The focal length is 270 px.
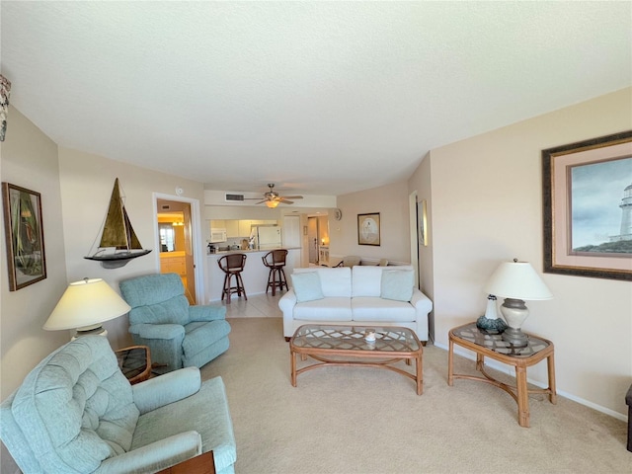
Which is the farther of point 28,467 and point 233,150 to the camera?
point 233,150

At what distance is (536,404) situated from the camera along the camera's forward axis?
83.0 inches

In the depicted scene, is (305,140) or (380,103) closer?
(380,103)

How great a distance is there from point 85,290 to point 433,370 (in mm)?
3027

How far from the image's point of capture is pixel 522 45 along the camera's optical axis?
1322mm

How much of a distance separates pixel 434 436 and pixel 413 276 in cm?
195

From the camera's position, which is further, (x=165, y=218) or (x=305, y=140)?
(x=165, y=218)

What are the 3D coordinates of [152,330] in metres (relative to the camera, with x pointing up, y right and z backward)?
(-0.88, -1.55, -2.54)

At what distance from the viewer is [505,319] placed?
2.23 meters

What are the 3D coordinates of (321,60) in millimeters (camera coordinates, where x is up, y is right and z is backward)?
(897, 28, -1368)

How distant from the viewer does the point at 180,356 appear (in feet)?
8.35

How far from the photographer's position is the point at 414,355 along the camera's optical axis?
227 cm

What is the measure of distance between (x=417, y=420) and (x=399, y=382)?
0.49m

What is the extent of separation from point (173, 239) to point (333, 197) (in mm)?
4827

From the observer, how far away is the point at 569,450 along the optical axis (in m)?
1.67

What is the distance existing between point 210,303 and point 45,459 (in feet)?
15.2

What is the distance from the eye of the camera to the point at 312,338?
8.73 ft

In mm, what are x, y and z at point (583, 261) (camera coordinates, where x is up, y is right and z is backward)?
(-183, 2015, -2029)

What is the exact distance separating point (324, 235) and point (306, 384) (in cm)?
841

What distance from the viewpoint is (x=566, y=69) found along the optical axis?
1554 mm

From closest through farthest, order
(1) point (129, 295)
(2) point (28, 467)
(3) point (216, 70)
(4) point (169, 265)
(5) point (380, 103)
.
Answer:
(2) point (28, 467) < (3) point (216, 70) < (5) point (380, 103) < (1) point (129, 295) < (4) point (169, 265)

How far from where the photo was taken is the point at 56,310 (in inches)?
70.7

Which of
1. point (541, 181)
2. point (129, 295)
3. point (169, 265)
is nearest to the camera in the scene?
point (541, 181)
